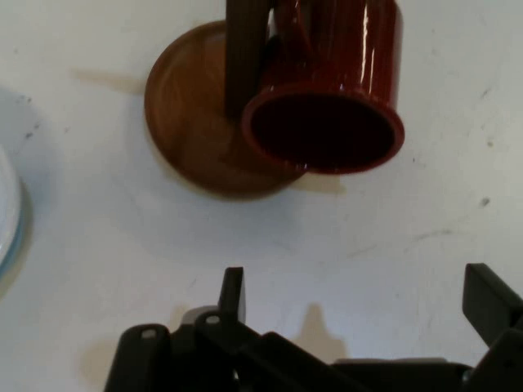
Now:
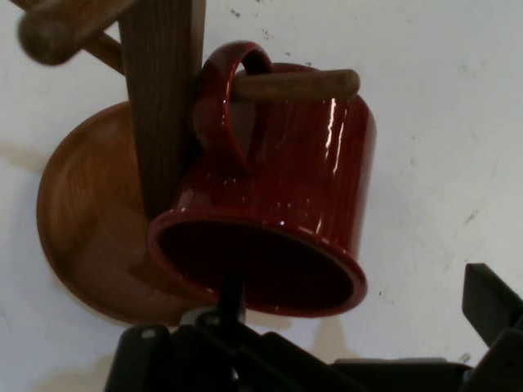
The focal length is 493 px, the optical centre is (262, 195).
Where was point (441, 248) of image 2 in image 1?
[462, 120]
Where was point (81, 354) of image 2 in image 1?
[196, 219]
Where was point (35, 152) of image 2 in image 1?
[132, 77]
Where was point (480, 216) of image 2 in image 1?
[493, 91]
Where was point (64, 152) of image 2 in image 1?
[156, 74]
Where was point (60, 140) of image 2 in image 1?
[149, 66]
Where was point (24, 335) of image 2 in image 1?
[154, 209]
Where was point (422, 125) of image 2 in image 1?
[441, 20]
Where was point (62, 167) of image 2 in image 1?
[157, 86]
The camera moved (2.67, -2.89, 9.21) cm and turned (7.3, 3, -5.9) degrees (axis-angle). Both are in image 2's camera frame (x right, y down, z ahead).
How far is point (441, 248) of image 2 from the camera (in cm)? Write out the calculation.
Same point in image 1: (462, 120)
Lens distortion: small
With the camera's turn undone = (462, 120) rotated by (-7.3, -3, 5.9) degrees = (434, 203)
Parallax in y = 203 - 248 = -45 px
Pixels from centre = 203 - 195 = 8 px
Depth = (focal length × move down - pixels from centre × move ahead) / parallax = (493 × (-2.89) - 8 × 9.21) / (-45) = (-1424.77 - 73.68) / (-45) = -1498.45 / (-45) = 33.3 cm
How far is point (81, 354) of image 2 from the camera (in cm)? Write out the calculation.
Same point in image 1: (196, 219)
Lens distortion: small
With the camera's turn undone = (196, 219) rotated by (-7.3, -3, 5.9) degrees = (163, 275)
Parallax in x = 163 - 81 = 82 px
Pixels from centre = 163 - 262 = -99 px
Depth = (focal length × move right - pixels from centre × move ahead) / parallax = (493 × 2.67 - (-99) × 9.21) / 82 = (1316.31 - (-911.79)) / 82 = 2228.1 / 82 = 27.2 cm
